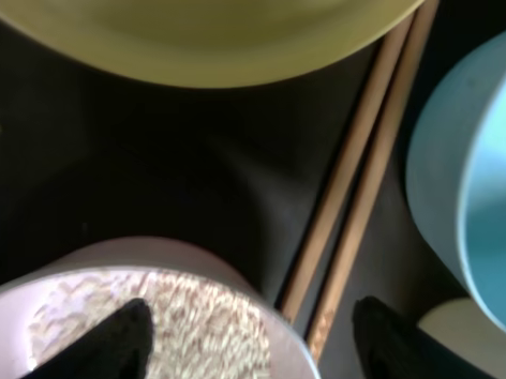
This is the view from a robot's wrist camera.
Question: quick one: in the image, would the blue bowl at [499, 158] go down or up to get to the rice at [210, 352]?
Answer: down

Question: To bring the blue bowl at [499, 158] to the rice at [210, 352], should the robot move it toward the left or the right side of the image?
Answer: left

